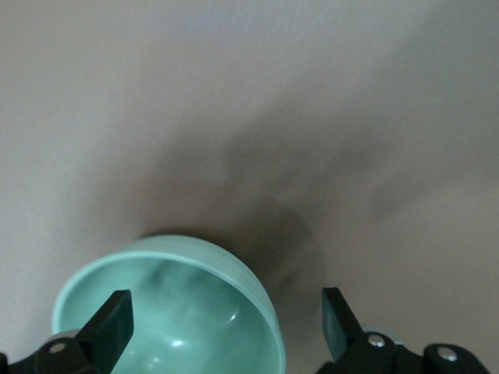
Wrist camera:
Does the green bowl at column 204, row 313 appear on the left or right relative to the tool tip?
left
How much approach distance remains between the fingertips and the green bowl at column 204, row 313? Roughly is fine.
~6 centimeters
